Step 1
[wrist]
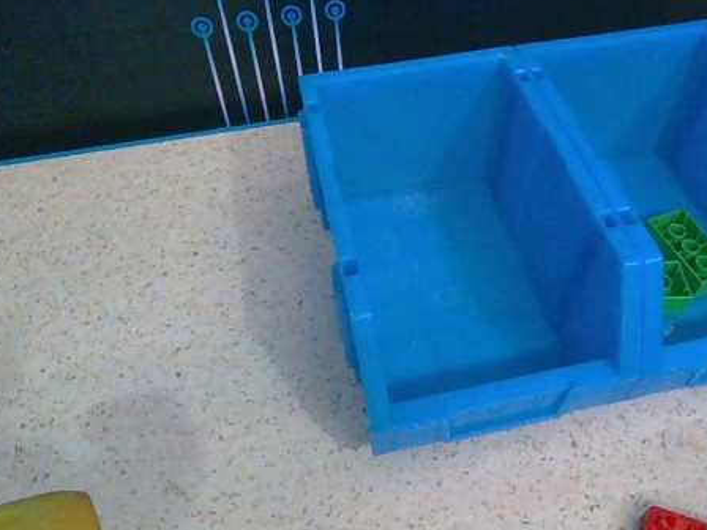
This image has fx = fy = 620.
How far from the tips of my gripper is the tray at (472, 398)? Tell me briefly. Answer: Approximately 9.5 in.
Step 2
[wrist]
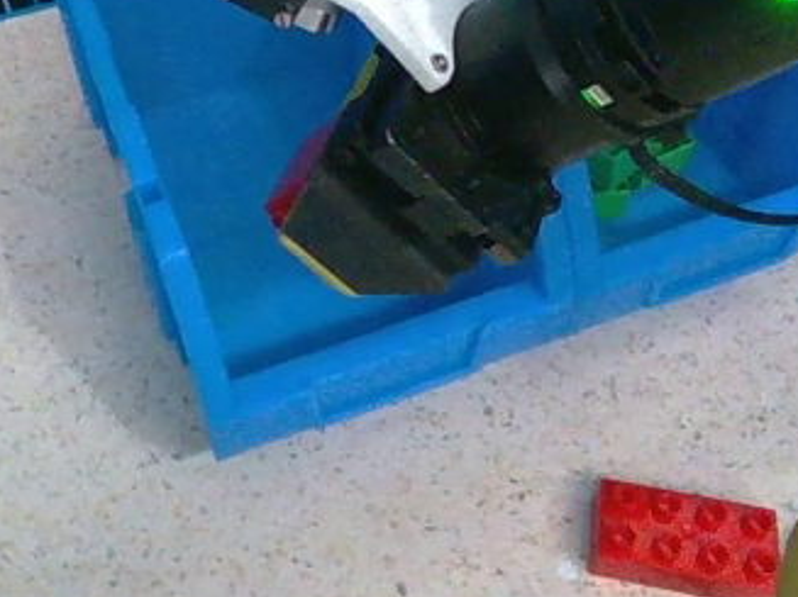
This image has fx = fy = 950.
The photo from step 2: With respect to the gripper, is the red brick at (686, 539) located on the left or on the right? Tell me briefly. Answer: Right, no doubt.
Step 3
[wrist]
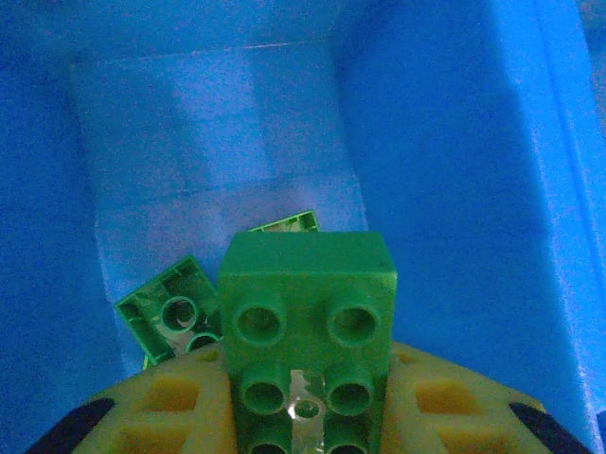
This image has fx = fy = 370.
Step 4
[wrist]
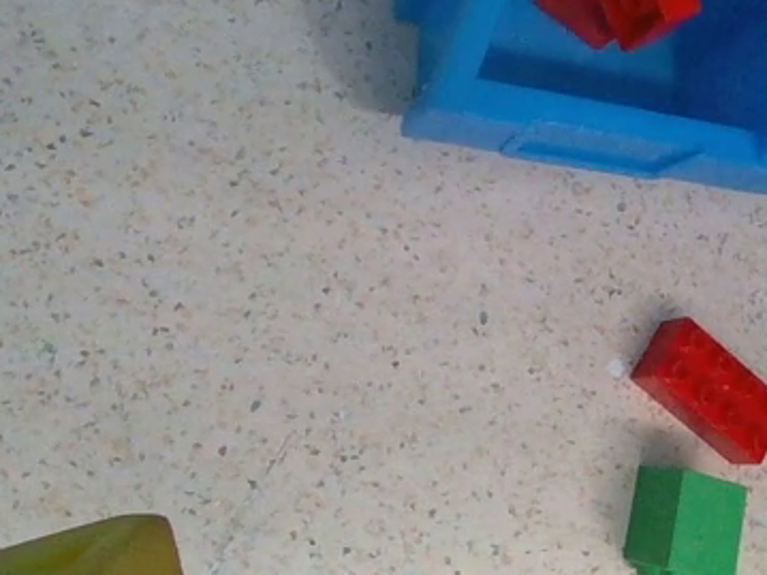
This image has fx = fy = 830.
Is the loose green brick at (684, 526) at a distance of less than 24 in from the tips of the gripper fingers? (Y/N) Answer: Y
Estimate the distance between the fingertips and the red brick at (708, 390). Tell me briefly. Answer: About 10.7 in from the red brick at (708, 390).
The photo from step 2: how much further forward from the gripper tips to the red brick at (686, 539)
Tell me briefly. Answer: About 7.5 in, forward only.
